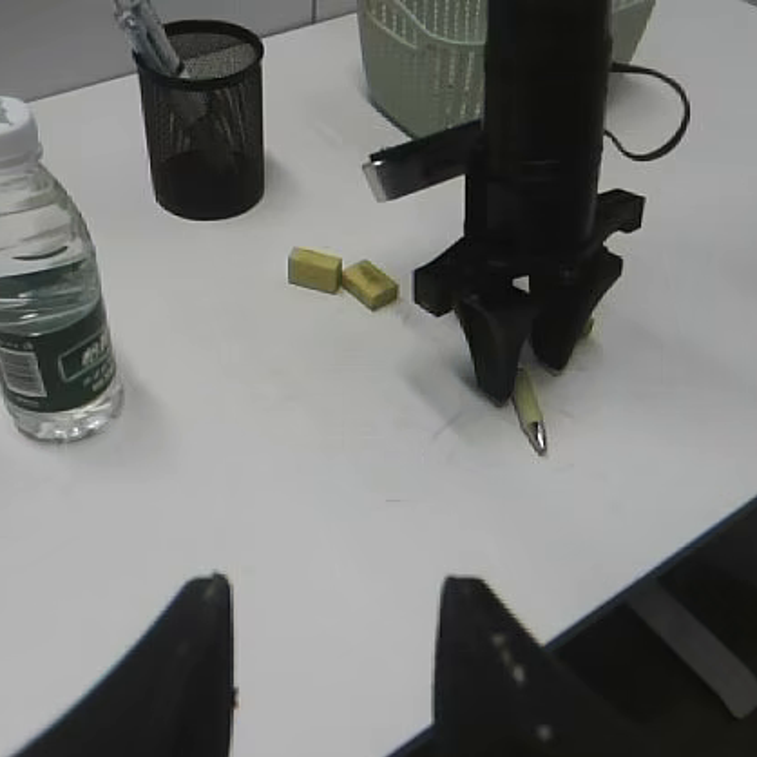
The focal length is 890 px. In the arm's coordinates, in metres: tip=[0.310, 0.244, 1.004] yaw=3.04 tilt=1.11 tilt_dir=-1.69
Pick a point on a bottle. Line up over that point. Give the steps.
Bottle: at (38, 297)
Going straight down, the gripper lands: below the image
Gap right in the image ≈ -0.120 m
Gap up in the image ≈ 0.244 m
Image right, in the arm's axes = (cos(yaw), sin(yaw)) = (cos(3.04), sin(3.04)) = (-0.995, 0.101)
Image up, in the arm's axes = (-sin(yaw), cos(yaw)) = (-0.101, -0.995)
Move = gap right × image right + gap up × image up = -0.120 × (-0.995, 0.101) + 0.244 × (-0.101, -0.995) = (0.095, -0.255) m
Target = tip + move = (0.310, 0.244) + (0.095, -0.255) = (0.405, -0.011) m
Length of the move = √(0.095² + (-0.255)²) = 0.272 m
Lined up already (within 0.02 m)? 0.272 ≥ 0.02, so no
